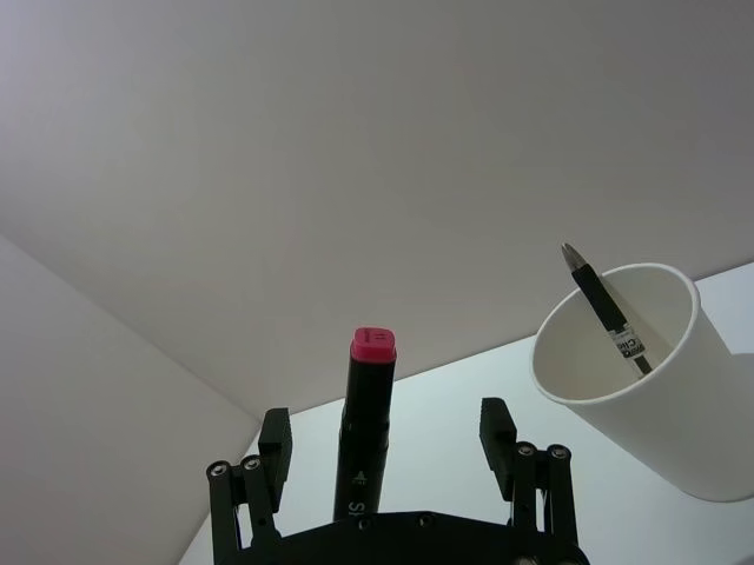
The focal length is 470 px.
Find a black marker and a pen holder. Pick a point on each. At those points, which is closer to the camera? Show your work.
Black marker: at (365, 424), depth ≈ 14.6 cm
Pen holder: at (681, 418), depth ≈ 20.4 cm
Comparison: 14.6 < 20.4
Closer: black marker
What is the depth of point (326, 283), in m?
0.54
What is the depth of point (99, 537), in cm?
69.0
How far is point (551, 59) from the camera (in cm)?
28.8
